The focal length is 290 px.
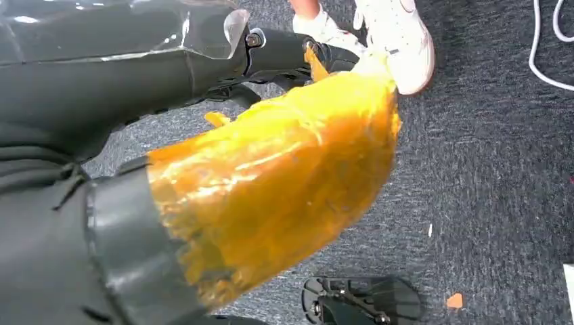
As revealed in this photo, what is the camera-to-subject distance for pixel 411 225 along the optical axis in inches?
24.62

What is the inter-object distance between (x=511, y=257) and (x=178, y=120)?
99.0 cm

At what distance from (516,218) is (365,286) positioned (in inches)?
12.77

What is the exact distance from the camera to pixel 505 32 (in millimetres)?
607

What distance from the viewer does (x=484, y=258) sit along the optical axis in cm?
56.0

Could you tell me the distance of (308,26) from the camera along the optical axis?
0.696m

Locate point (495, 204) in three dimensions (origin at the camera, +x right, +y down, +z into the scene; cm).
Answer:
(40.3, 7.9, 56.9)

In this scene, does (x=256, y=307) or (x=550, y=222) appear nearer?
(x=550, y=222)

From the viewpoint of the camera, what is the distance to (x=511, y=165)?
1.860ft

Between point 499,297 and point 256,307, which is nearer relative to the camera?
point 499,297

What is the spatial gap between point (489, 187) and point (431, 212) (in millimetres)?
121

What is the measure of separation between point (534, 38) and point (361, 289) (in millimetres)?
630

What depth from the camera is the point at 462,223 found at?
586mm

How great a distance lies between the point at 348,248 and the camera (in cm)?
67.2

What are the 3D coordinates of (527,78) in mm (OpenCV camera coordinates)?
(474, -173, 576)

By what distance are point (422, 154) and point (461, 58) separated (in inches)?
9.11

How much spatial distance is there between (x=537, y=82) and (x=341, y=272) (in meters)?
0.563

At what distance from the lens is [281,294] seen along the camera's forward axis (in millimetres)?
725

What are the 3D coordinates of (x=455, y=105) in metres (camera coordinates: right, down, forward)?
(0.357, -0.129, 0.630)

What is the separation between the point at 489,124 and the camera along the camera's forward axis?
1.949ft
